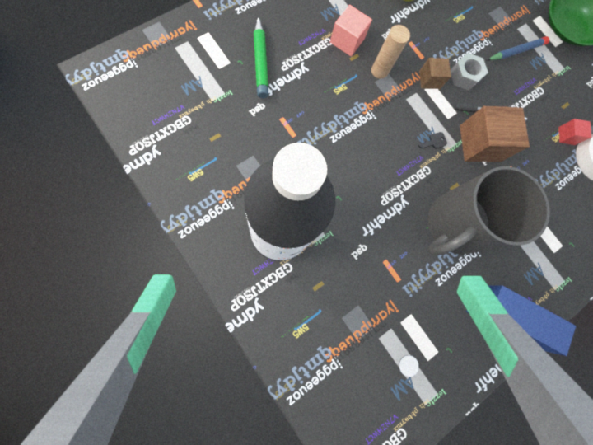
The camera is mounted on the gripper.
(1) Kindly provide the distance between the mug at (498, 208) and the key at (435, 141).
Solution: 4.5 in
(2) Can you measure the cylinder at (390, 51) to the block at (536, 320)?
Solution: 13.8 in
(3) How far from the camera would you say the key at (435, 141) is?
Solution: 17.0 in
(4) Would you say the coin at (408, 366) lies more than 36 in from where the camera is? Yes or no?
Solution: no
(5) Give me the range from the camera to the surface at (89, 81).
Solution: 15.9 in
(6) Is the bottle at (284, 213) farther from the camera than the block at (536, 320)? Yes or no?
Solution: no
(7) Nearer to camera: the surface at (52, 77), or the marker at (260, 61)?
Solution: the marker at (260, 61)
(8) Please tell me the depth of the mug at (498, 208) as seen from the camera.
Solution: 15.6 in
